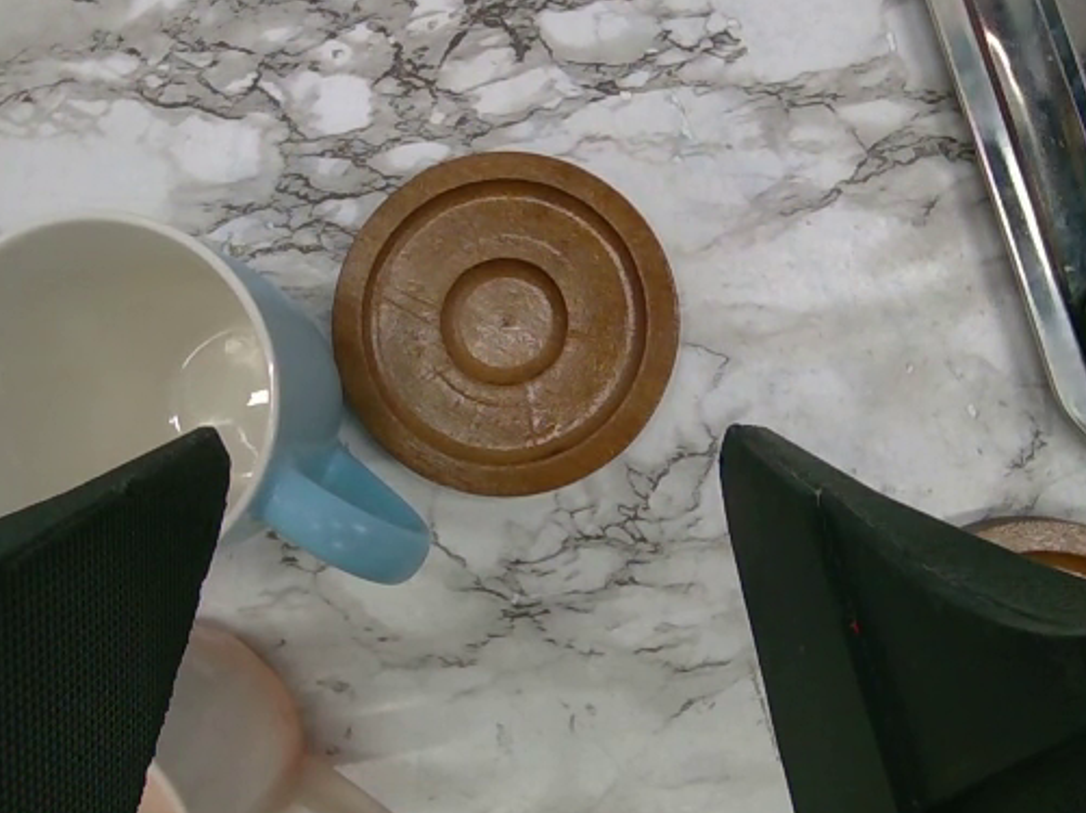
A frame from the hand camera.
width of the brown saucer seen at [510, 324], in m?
Roughly 0.108 metres.
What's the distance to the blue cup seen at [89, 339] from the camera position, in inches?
Roughly 9.0 inches.
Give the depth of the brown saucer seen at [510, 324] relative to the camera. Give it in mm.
Roughly 272 millimetres.
